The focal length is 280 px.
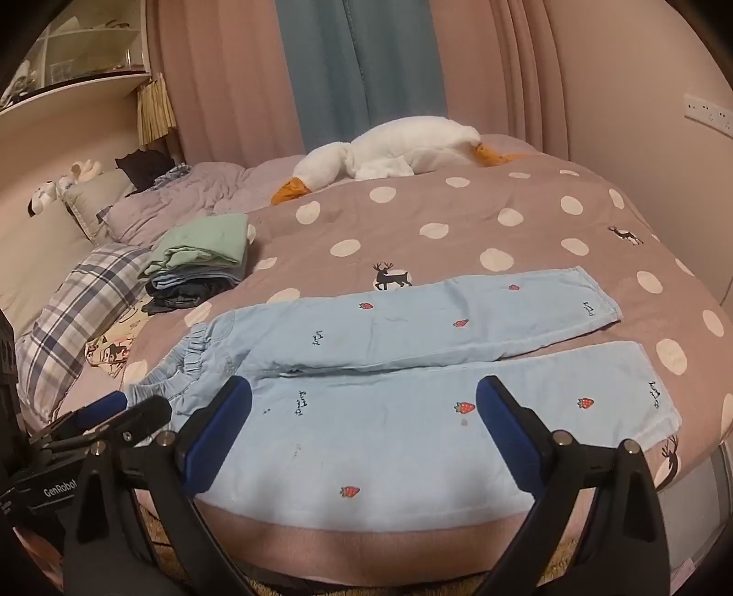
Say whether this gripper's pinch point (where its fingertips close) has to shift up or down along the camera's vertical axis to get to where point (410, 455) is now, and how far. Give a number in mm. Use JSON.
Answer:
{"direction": "down", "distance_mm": 113}

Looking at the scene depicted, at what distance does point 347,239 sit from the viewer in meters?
0.64

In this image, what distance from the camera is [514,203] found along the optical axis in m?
0.61

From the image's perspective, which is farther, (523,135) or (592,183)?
(523,135)

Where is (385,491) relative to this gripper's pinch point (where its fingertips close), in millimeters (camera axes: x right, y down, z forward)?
(15, 139, 86)

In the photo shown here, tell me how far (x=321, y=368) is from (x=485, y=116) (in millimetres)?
1496

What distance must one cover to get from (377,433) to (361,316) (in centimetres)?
16.6

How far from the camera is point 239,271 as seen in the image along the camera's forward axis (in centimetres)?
59.1

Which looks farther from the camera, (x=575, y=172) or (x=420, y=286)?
(x=575, y=172)

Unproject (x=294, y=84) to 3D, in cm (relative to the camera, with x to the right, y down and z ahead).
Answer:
(-37.8, -112.0, 111.2)

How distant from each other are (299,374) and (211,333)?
7.83 inches

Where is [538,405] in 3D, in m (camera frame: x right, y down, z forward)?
(0.184, 0.113, 0.247)

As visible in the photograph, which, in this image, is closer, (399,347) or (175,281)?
(399,347)

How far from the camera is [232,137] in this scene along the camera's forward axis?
4.179ft

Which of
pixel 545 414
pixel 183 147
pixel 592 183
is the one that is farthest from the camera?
pixel 183 147

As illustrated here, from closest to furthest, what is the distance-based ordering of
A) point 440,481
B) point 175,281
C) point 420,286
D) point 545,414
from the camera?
1. point 440,481
2. point 545,414
3. point 420,286
4. point 175,281

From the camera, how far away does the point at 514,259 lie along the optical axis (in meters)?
0.47

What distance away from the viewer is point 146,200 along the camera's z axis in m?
0.80

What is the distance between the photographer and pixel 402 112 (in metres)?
1.17

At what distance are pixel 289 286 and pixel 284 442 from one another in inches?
12.90

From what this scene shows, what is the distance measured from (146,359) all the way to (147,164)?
1.32m

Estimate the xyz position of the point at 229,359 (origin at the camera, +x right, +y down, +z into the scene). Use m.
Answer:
(-0.189, 0.081, 0.347)

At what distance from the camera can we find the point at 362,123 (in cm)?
121.7

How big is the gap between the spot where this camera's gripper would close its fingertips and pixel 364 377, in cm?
19.4

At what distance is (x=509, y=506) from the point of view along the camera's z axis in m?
0.17

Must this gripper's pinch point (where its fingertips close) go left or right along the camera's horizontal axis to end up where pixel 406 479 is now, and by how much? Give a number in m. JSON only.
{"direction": "right", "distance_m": 0.035}

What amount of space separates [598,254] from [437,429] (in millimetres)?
496
